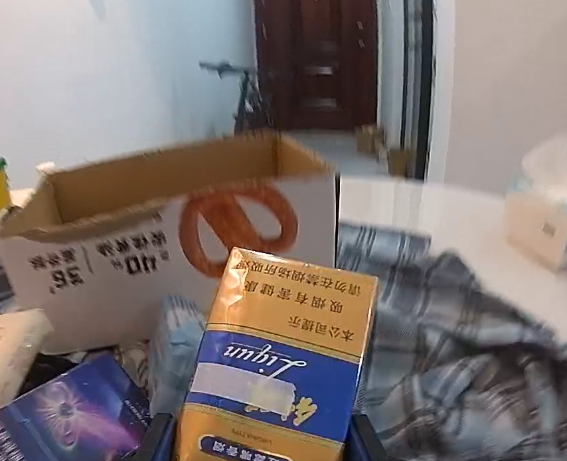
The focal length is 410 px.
Can you tell me whether point (367, 86) or point (512, 19) is closer to the camera? -> Point (512, 19).
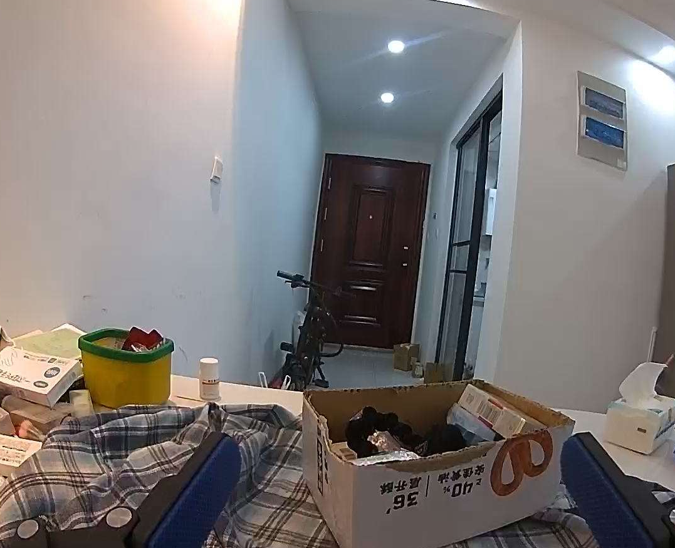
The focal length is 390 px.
Can you tell me whether point (492, 377) or point (342, 252) is closer to the camera? -> Point (492, 377).
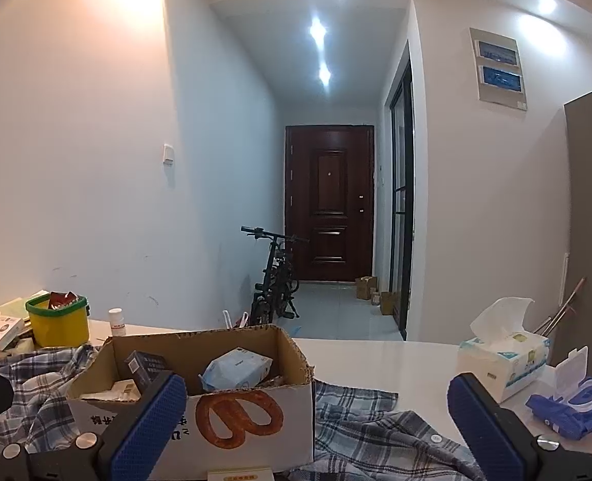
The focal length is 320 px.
Can you tell me whether point (282, 112) or point (153, 96) is closer to the camera? -> Point (153, 96).
